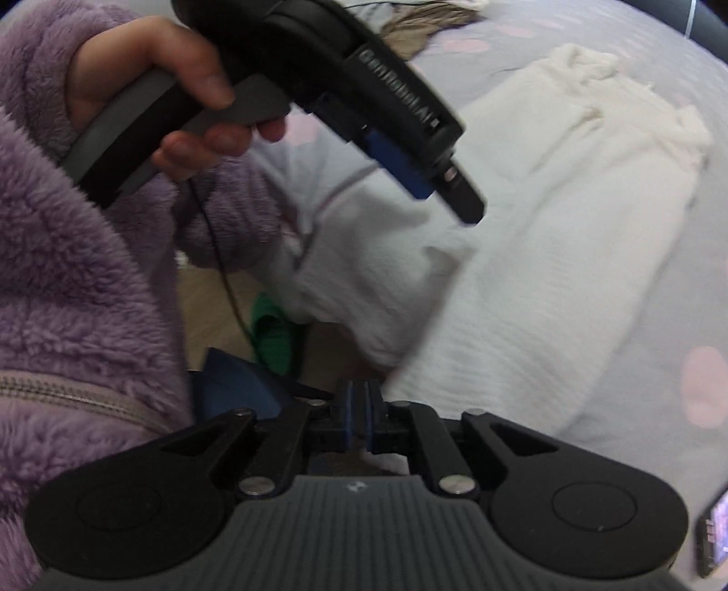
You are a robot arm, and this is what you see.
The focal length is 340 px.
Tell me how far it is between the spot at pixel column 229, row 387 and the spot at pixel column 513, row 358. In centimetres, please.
As the crow flies, the spot at pixel column 229, row 387 to the spot at pixel column 513, row 358 is 21.7 cm.
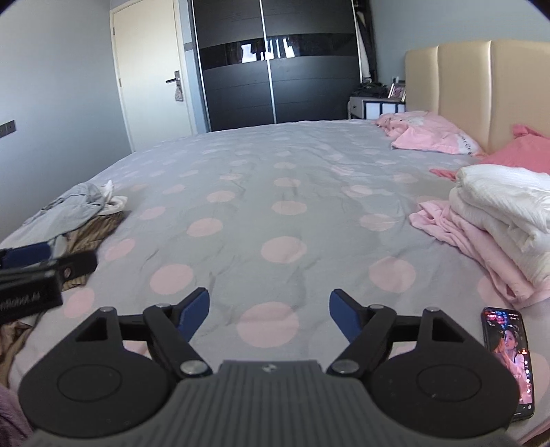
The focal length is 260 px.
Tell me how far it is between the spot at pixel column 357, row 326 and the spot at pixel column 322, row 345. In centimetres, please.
As the crow flies, the spot at pixel column 357, row 326 to the spot at pixel column 322, row 345 is 18.1 cm.
